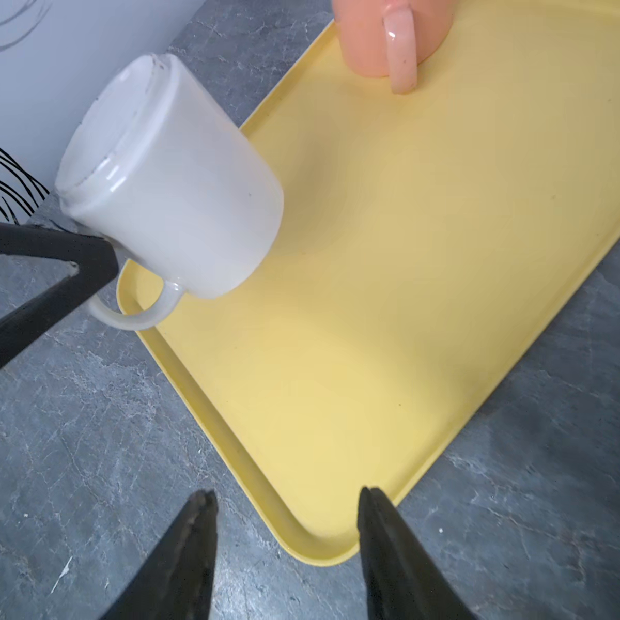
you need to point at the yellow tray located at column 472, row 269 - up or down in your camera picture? Up.
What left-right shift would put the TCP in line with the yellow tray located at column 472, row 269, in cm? Right: 11.6 centimeters.
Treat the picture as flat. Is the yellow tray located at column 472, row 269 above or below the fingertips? Above.
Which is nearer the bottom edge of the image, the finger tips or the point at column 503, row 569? The point at column 503, row 569.
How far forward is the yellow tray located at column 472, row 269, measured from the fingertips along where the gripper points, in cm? About 13.5 centimeters.
